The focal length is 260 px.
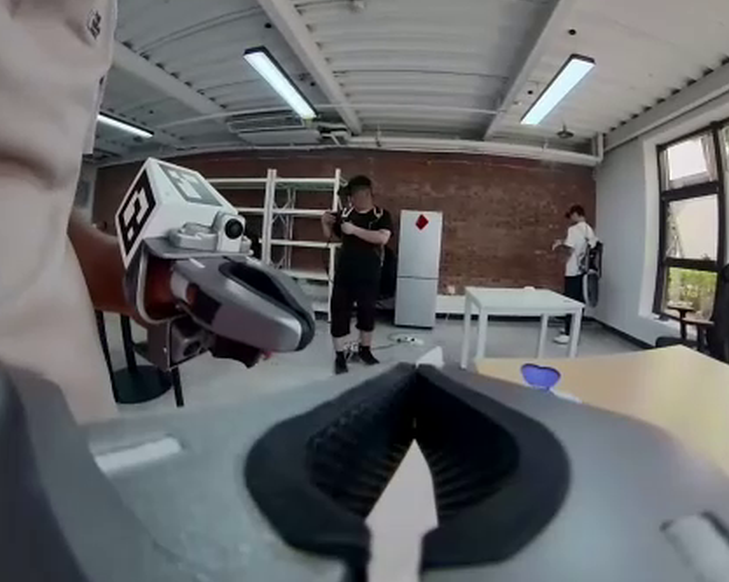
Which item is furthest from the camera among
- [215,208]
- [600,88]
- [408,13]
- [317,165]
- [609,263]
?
[317,165]

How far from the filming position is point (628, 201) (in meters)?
2.27

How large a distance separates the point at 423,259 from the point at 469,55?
2.37m

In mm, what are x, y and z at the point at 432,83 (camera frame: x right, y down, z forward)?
(675, -2266, 2241)

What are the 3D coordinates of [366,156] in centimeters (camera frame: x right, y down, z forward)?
(-2.9, -206.1, 373.5)

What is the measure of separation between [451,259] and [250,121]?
3.62 m

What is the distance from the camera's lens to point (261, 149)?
13.245 feet

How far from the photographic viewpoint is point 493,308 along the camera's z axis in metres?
1.70

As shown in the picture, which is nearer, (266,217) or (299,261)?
(266,217)

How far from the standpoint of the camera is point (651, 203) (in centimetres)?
192.6

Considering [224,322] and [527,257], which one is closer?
[224,322]

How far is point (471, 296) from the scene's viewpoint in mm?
2052

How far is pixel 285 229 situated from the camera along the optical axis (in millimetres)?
4115

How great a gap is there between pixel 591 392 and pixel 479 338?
1190mm

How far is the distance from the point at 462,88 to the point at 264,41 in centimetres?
215.0

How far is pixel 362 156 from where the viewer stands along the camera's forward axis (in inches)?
147.52

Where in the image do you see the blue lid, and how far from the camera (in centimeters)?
(539,376), 63.9 centimeters

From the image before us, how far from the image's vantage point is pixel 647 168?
1.84 meters
